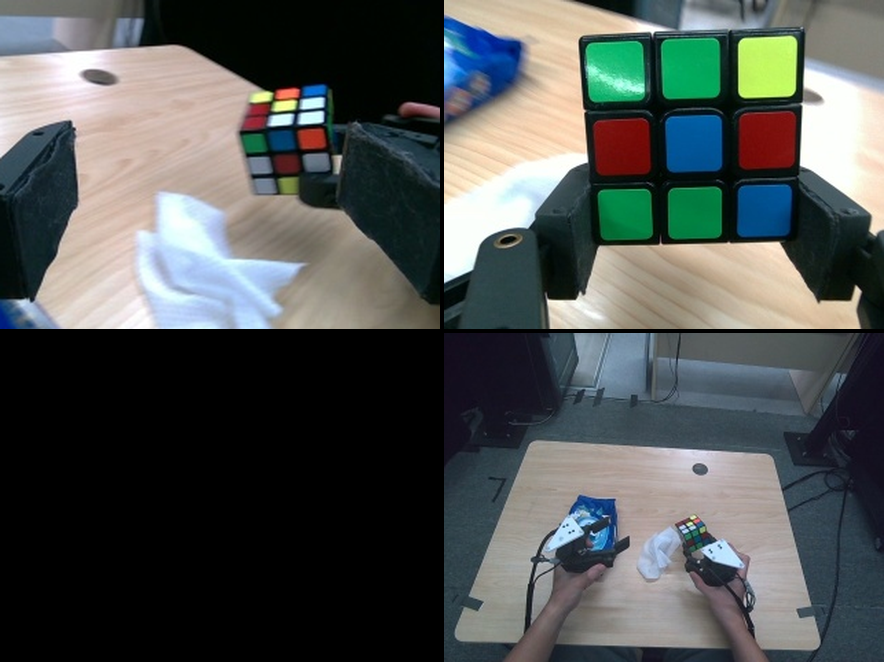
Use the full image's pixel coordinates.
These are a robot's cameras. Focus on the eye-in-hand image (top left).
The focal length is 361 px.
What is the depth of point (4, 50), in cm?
163.1
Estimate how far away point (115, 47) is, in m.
2.08
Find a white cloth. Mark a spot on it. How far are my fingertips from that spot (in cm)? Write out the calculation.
Where the fingertips would meet: at (203, 143), depth ≈ 11.2 cm
White cloth: at (202, 268), depth ≈ 25.3 cm
Forward = object depth - fingertip depth = 25.3 - 11.2 = 14.1 cm
Right of the fingertips ≈ 1.2 cm
Down from the fingertips ≈ 9.1 cm
Total distance = √(forward² + right² + down²) = √(14.1² + 1.2² + 9.1²) = 16.8 cm
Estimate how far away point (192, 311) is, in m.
0.22
